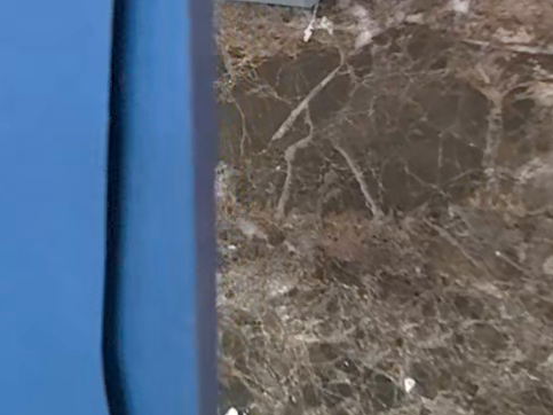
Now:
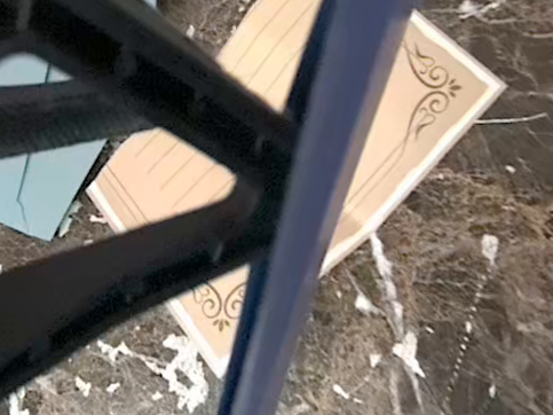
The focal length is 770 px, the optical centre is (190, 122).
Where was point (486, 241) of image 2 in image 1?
hidden
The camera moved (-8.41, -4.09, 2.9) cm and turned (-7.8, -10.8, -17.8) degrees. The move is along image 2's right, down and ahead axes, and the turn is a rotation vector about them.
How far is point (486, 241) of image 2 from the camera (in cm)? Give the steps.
Same point in image 1: hidden, so can't triangulate
Depth by eye ≈ 34.4 cm
